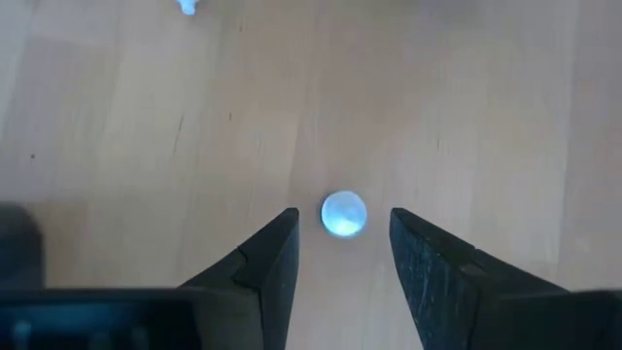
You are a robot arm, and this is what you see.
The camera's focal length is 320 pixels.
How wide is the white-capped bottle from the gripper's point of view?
Somewhere near 2.2cm.
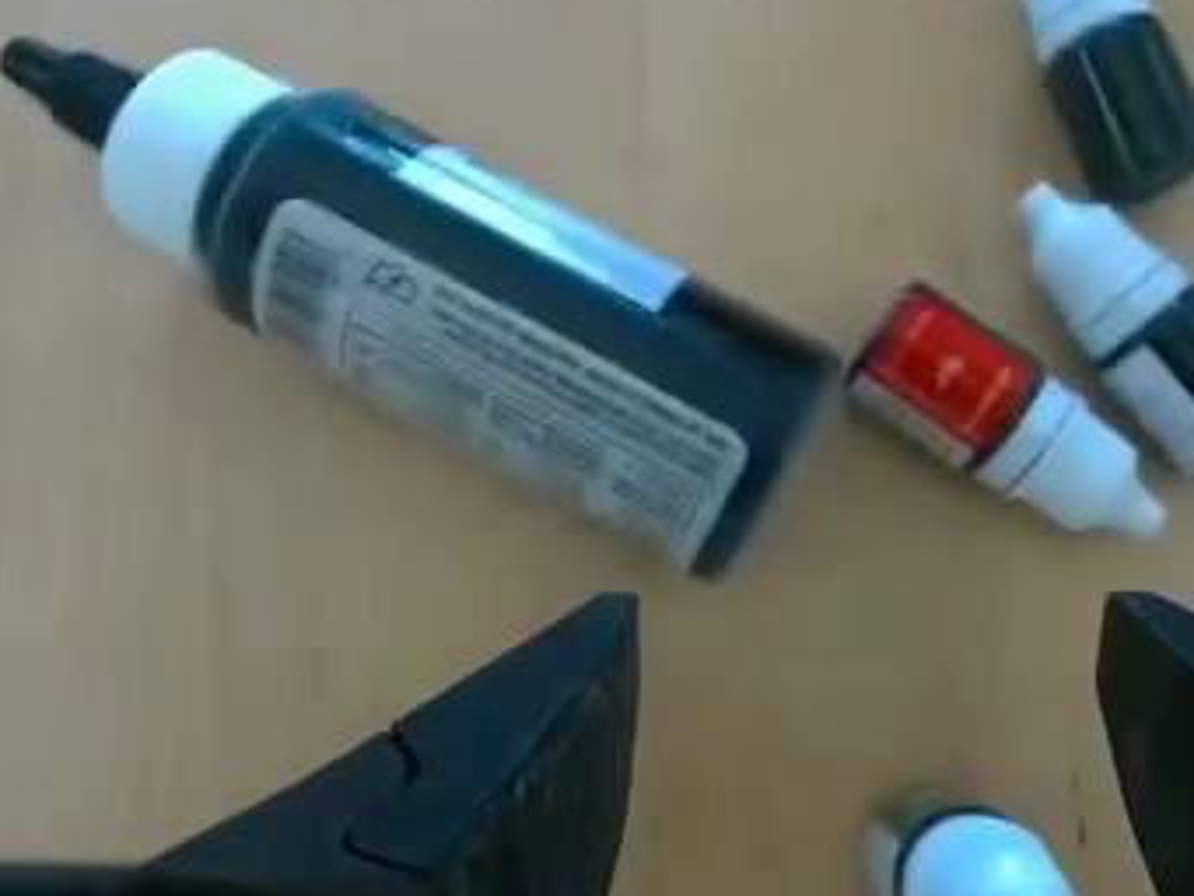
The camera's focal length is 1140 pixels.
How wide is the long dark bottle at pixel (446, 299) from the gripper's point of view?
Somewhere near 3.3cm.
